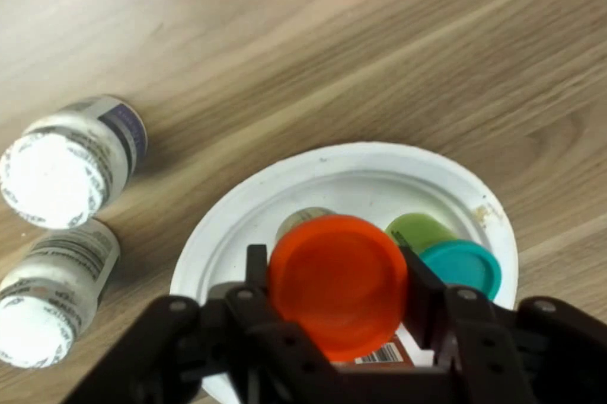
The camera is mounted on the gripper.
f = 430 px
<question>which of the green cup near (415, 230) and the orange lid does the camera see from farther away</question>
<answer>The green cup</answer>
<question>the white bottle near (41, 311) or the white plate nearer to camera</question>
<answer>The white bottle</answer>
<question>Does the white bottle near (41, 311) stretch wider than 0.67 inches? Answer yes or no.</question>
<answer>Yes</answer>
